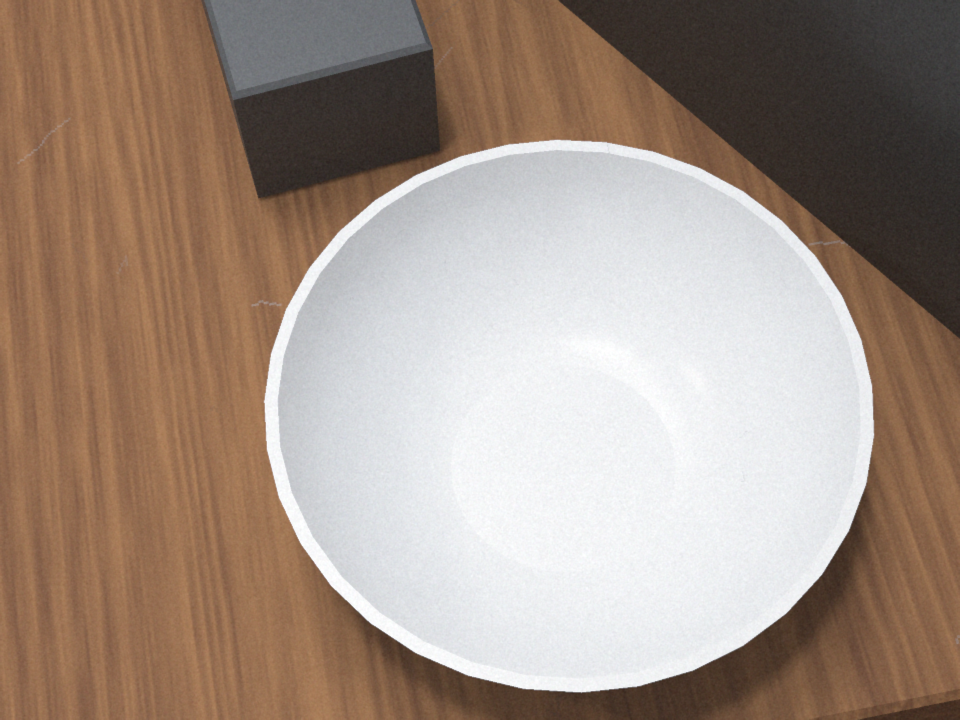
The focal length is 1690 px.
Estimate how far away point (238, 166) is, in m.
0.48
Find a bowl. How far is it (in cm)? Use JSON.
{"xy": [569, 416], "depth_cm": 44.0}
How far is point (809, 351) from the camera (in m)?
0.41
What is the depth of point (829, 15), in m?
0.40
